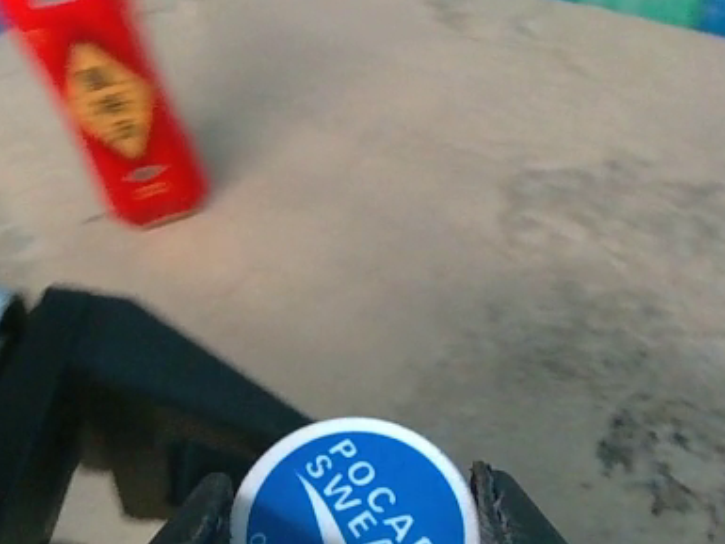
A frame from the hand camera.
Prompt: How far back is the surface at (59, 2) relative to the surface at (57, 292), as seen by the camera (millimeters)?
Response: Roughly 193mm farther from the camera.

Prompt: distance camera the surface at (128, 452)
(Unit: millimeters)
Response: 148mm from the camera.

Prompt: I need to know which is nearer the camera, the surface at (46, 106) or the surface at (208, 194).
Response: The surface at (208, 194), it seems.

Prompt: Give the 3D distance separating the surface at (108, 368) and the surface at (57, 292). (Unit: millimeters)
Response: About 18mm, straight-line.

